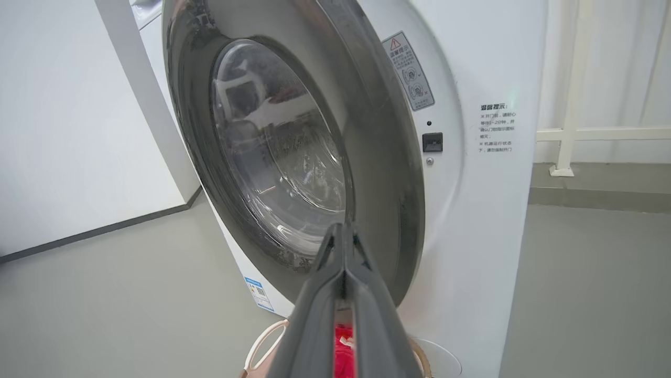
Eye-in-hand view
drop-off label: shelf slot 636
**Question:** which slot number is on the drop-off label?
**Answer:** slot 636

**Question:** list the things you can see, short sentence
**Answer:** A white washer with an open round door, a dark gripper, something red at the bottom, a grey floor and a white railing.

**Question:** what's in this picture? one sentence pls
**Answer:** A wrist-camera view of a white front-loading washing machine with its round door open, and a dark gripper pointing in from the bottom edge.

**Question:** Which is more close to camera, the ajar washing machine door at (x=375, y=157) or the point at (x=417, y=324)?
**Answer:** The ajar washing machine door at (x=375, y=157)

